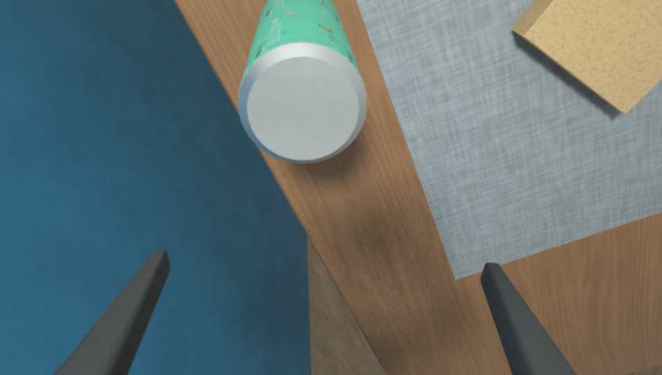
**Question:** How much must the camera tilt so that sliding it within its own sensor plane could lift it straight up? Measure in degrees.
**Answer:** 56 deg

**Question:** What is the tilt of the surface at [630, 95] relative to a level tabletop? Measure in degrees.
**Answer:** 0 deg

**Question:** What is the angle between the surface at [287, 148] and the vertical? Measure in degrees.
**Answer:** 90 deg

